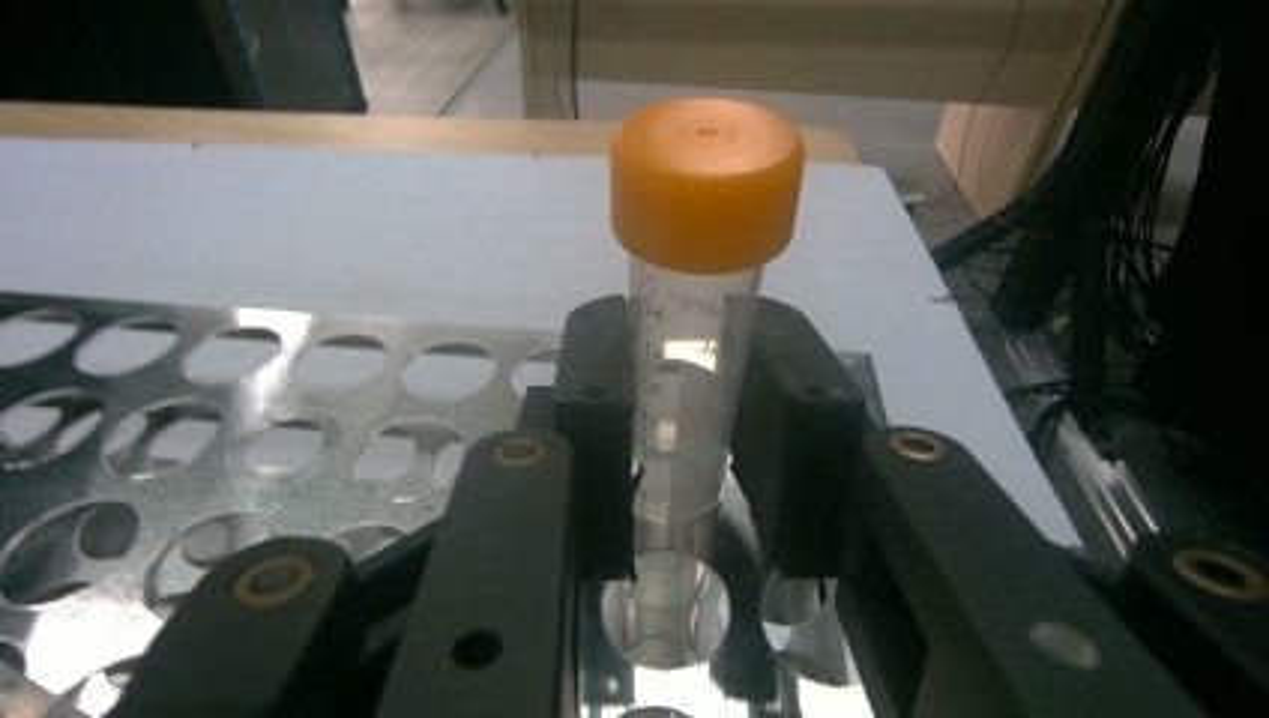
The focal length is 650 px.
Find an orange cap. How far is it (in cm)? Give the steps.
Pixel: (707, 154)
Edge pixels: (612, 186), (797, 186)
Apparent size = 797 − 612 = 185 px
True size ≈ 1.8 cm
Depth = focal length × true size / apparent size = 650 × 1.8 / 185 = 6.3 cm
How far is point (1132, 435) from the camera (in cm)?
109.1
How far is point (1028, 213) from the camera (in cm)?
119.6
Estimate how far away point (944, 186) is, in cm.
178.7
